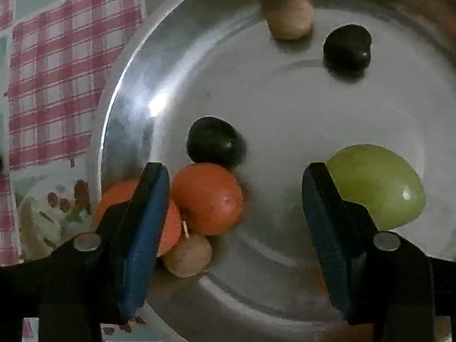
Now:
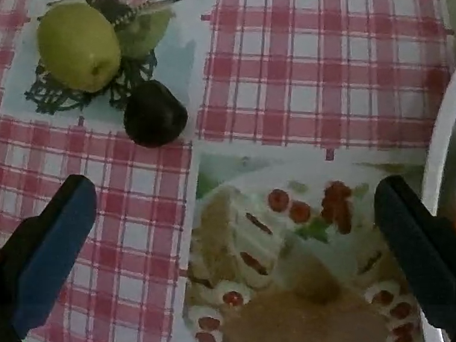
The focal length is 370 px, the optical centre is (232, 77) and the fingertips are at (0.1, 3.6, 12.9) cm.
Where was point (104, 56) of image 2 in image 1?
out of view
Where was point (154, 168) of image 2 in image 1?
out of view
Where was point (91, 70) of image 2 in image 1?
out of view
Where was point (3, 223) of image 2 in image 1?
out of view
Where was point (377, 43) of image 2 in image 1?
[94, 75]
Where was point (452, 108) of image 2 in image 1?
[103, 114]
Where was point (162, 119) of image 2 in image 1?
out of view
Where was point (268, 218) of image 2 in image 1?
[50, 212]
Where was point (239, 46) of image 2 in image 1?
[22, 107]
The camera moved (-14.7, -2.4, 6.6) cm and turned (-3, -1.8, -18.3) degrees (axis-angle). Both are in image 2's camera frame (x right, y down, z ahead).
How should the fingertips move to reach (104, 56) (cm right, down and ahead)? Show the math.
In image 1: out of view, so can't triangulate
Depth by eye ≈ 15.9 cm
Right of the camera ≈ -5.8 cm
Down from the camera ≈ -1.0 cm
From the fingertips = (right, down, depth) - fingertips = (-5.8, -1.0, 15.9) - (0.1, 3.6, 12.9) = (-5.9, -4.6, 3.0) cm
Between the fingers? no
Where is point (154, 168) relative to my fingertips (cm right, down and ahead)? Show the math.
In image 1: out of view, so can't triangulate
Depth by eye ≈ 16.3 cm
Right of the camera ≈ -3.6 cm
Down from the camera ≈ 4.1 cm
From the fingertips = (right, down, depth) - fingertips = (-3.6, 4.1, 16.3) - (0.1, 3.6, 12.9) = (-3.7, 0.5, 3.4) cm
Between the fingers? no
